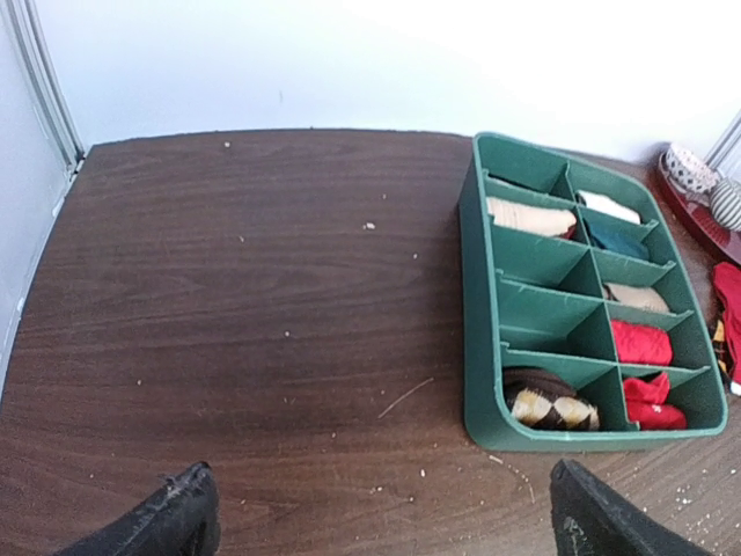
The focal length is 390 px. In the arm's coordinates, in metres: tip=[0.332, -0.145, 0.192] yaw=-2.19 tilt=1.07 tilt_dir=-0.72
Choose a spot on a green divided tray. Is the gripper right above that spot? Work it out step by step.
Green divided tray: pixel (536, 312)
Going straight down, the gripper lands at: (341, 515)
Error right in the image ≈ 0.155 m
Error up in the image ≈ 0.158 m
Image right, in the arm's axes = (cos(yaw), sin(yaw)) = (cos(-2.19), sin(-2.19)) = (-0.580, -0.814)
Image up, in the arm's axes = (-sin(yaw), cos(yaw)) = (0.814, -0.580)
Move = error right × image right + error up × image up = 0.155 × (-0.580, -0.814) + 0.158 × (0.814, -0.580) = (0.039, -0.218) m
New position = tip + move = (0.332, -0.145) + (0.039, -0.218) = (0.371, -0.363) m
Distance to move = √(0.039² + (-0.218)²) = 0.221 m
Lined up (within 0.02 m)? 0.221 ≥ 0.02, so no
